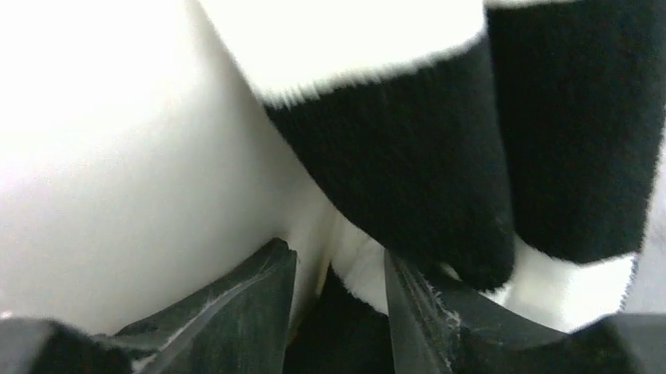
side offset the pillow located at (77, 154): left 4.5 cm
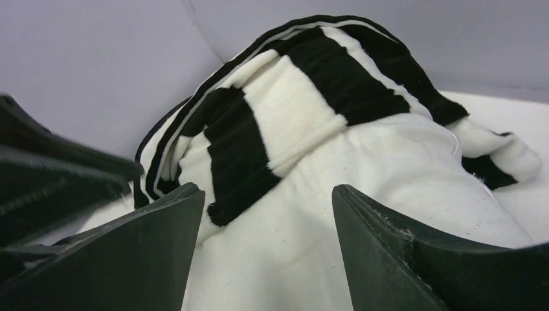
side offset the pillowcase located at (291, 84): right 2.2 cm
